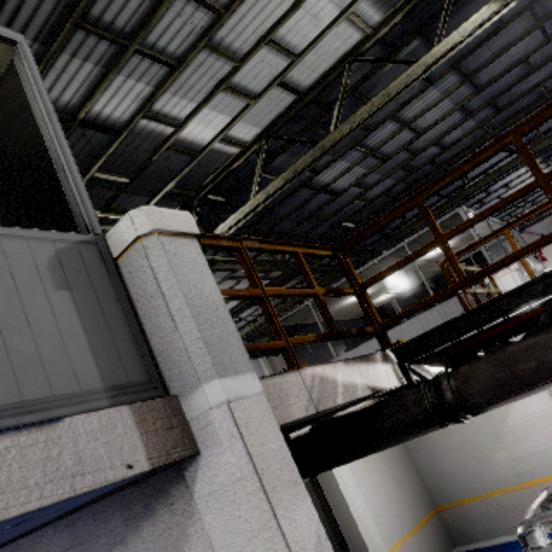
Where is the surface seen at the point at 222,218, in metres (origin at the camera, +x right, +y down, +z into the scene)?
(-1.35, -1.30, 13.50)

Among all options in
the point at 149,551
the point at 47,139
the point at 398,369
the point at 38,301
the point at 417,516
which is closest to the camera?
the point at 38,301

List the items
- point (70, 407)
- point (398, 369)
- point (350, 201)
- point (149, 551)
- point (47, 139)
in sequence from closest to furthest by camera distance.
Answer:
point (70, 407) < point (149, 551) < point (47, 139) < point (398, 369) < point (350, 201)

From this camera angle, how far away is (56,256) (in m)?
3.28

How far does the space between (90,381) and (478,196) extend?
20.5 m

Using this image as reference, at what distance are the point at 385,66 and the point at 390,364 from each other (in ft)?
22.2

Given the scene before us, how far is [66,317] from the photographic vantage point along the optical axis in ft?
10.1

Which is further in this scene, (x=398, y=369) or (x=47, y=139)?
(x=398, y=369)

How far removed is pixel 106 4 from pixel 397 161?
9833mm

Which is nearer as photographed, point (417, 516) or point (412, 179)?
point (417, 516)

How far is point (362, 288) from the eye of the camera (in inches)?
258

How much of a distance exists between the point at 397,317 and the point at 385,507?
6.93 m

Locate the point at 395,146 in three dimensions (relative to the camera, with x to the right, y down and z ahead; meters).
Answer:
(2.72, -2.98, 14.36)

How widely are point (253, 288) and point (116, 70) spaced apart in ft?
14.4

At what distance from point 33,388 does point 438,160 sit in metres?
15.3

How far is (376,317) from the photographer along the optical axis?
6.45 metres

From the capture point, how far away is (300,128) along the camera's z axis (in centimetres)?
1152

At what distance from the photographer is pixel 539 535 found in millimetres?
6582

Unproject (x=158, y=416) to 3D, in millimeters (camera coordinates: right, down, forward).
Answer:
(-707, 846, 3176)

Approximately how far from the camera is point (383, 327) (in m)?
6.40

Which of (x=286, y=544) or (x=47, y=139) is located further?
(x=47, y=139)

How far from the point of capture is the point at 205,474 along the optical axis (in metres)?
3.26

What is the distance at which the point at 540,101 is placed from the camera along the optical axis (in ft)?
51.5
